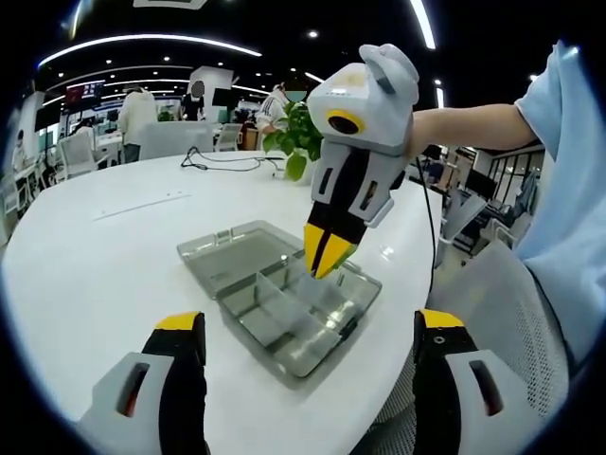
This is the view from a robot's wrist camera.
Checking: how far is the box at 283,353 from my camera right now? [m] Just the number.
0.176
Checking: how far is the surface at 327,339 from my camera right now? [m] Just the number.
0.155
Checking: how far is the surface at 365,115 from my camera right now? [m] Just the number.
0.107
Checking: how far is the surface at 418,354 from my camera right now? [m] Just the number.
0.070
Checking: how far is the surface at 239,345 from my camera right now? [m] Just the number.
0.171
Checking: how far is the surface at 411,326 from my camera right now? [m] Just the number.
0.230
Tell me: the surface at 364,338 or the surface at 169,210, which is nearer the camera?
surface at 364,338
